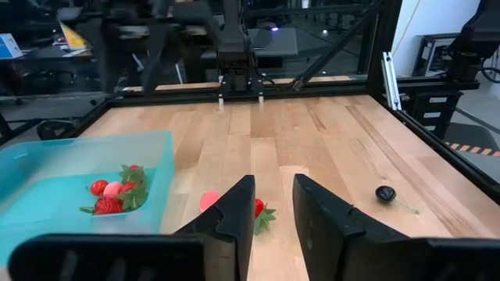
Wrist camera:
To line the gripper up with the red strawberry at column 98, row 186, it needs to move 24 cm to the left.
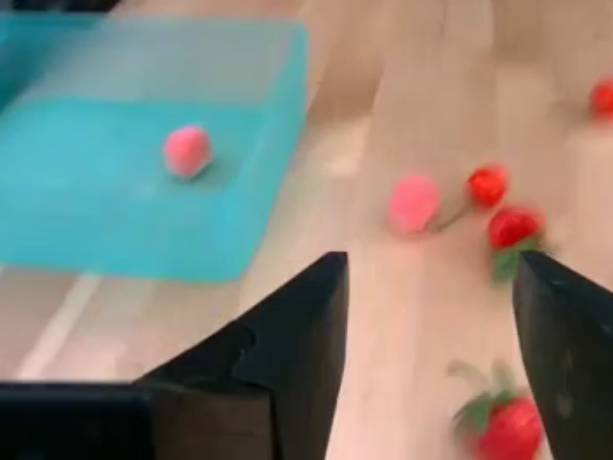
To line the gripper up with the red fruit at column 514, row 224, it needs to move 6 cm to the right.
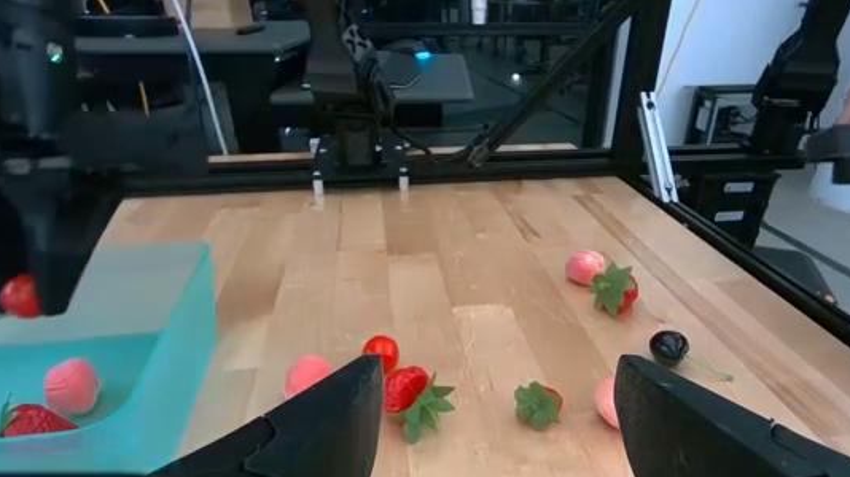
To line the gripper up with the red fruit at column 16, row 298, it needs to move 25 cm to the left.
